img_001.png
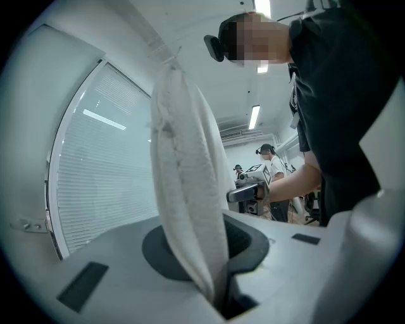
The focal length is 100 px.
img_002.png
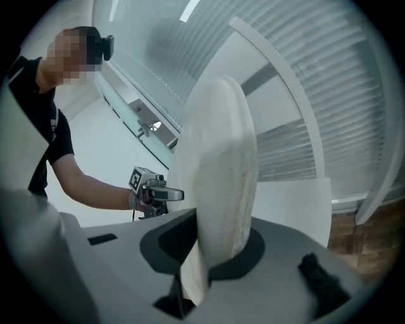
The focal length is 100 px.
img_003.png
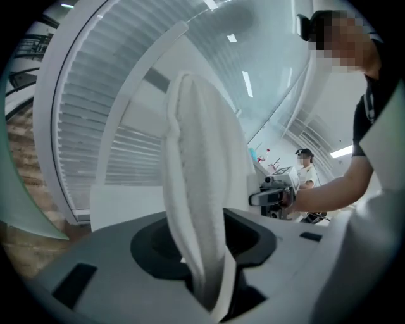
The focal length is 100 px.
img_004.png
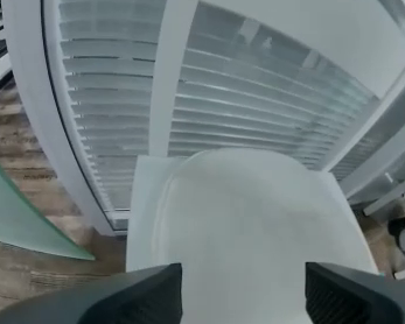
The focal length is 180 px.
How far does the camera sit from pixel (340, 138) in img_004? 0.29m
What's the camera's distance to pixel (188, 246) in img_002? 0.08m
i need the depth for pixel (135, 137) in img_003 0.21m
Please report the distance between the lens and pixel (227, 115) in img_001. 2.77m
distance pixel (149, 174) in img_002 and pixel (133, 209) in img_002 0.13m
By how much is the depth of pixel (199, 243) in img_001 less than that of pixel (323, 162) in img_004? 0.27m
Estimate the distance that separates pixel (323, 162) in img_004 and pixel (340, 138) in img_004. 0.07m
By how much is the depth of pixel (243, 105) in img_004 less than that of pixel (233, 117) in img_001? 2.60m
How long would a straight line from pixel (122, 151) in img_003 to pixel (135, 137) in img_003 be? 0.06m
